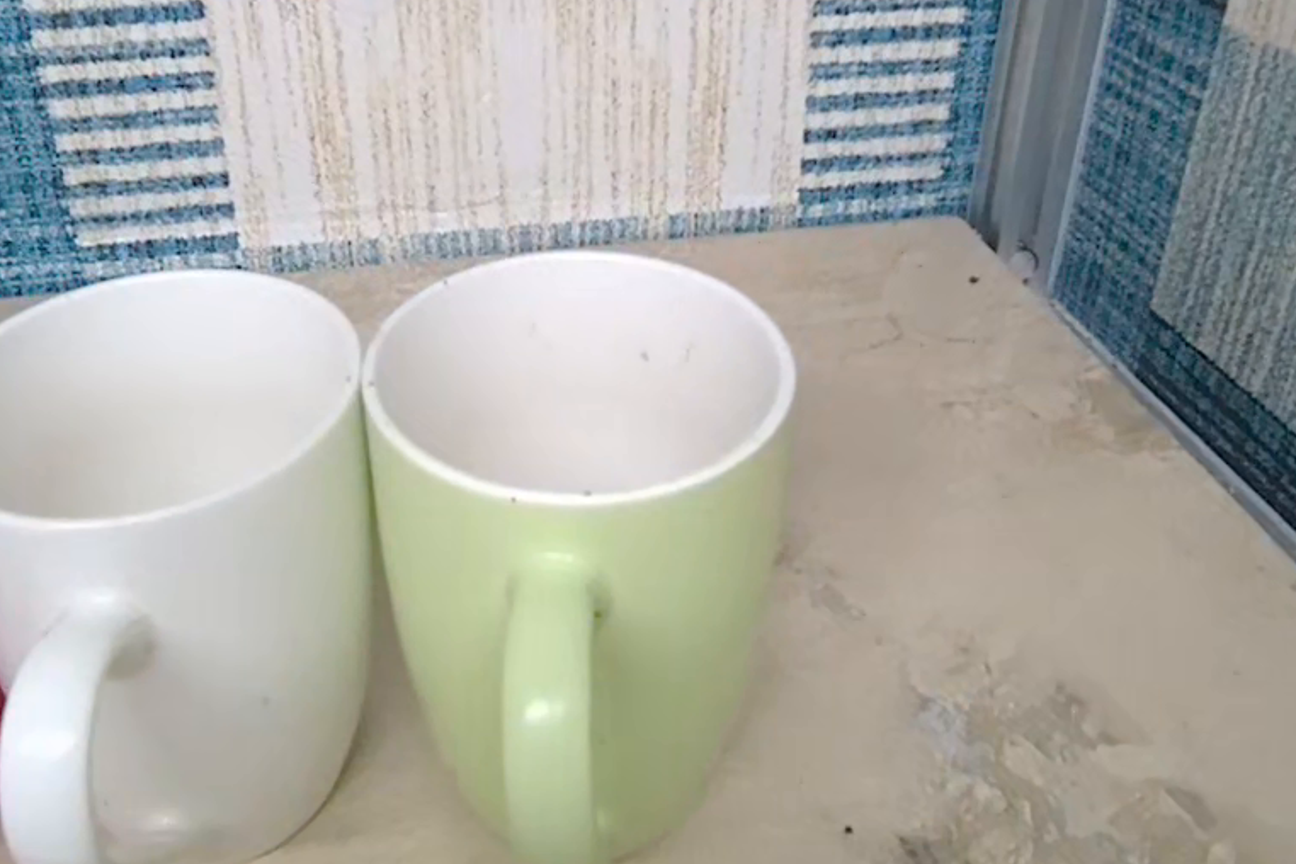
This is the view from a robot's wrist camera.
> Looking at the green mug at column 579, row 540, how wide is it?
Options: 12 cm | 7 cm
7 cm
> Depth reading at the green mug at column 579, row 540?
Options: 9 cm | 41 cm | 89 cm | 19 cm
19 cm
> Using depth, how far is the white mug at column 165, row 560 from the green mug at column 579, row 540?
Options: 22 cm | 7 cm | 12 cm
7 cm
